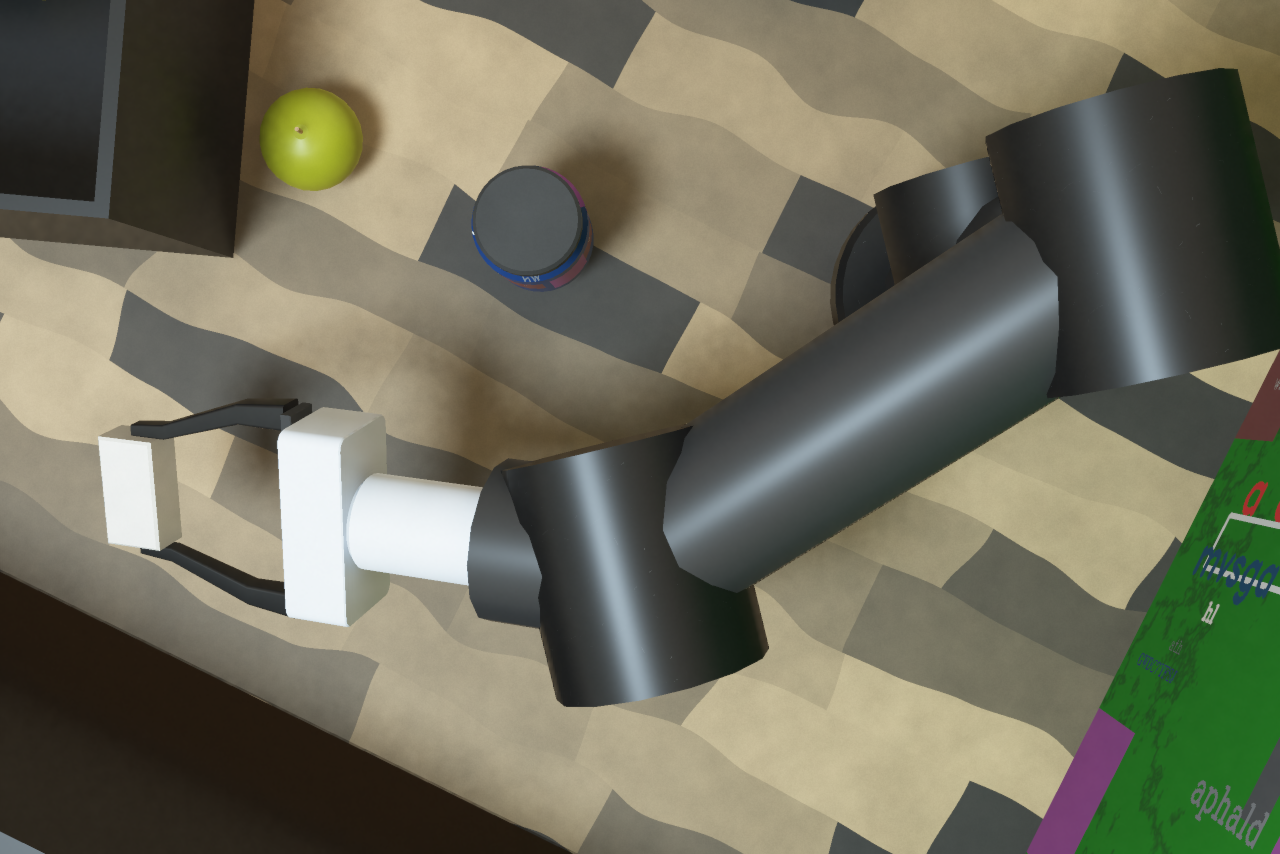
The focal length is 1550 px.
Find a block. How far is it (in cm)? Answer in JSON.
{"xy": [139, 489], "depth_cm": 80.8}
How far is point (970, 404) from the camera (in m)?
0.654
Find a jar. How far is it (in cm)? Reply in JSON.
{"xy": [533, 228], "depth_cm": 84.7}
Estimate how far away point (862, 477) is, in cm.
67.4
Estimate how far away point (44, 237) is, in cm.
92.3
